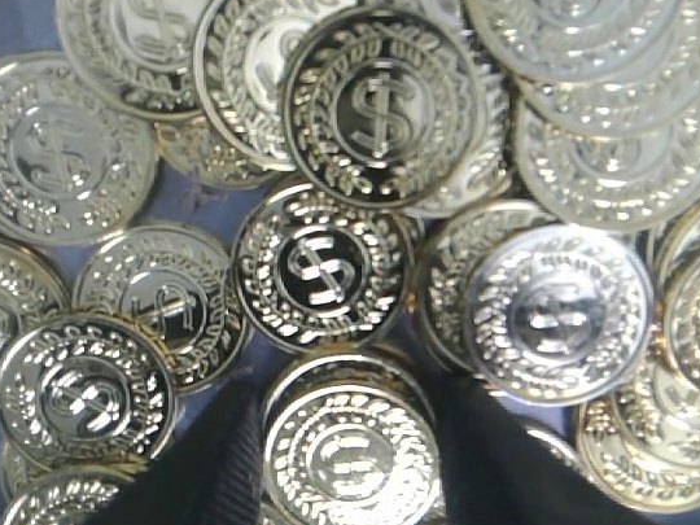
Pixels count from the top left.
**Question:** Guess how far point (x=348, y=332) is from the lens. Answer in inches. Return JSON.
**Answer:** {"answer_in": 4.7}

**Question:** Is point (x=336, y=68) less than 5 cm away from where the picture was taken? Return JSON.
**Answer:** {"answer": false}

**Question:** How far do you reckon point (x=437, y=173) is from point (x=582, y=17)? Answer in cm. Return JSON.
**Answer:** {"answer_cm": 3.3}

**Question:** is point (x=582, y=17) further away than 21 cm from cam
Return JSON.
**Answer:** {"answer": false}

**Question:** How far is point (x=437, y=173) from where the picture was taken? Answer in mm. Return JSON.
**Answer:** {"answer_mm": 111}

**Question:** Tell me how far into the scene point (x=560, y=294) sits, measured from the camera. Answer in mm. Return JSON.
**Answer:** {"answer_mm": 117}

